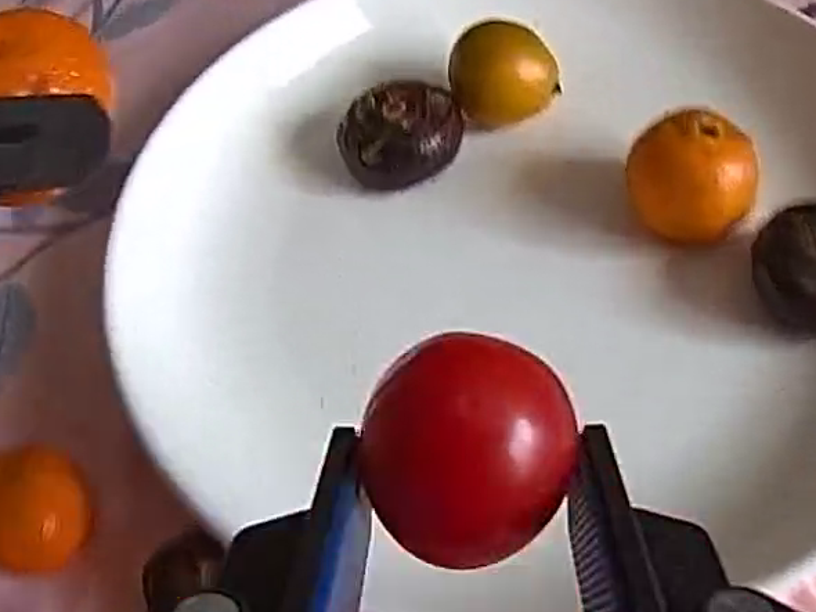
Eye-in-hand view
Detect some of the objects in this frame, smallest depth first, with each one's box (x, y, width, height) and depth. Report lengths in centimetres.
dark brown chestnut: [337, 80, 126, 111]; 26.6 cm
small tan fruit: [448, 19, 112, 110]; 27.5 cm

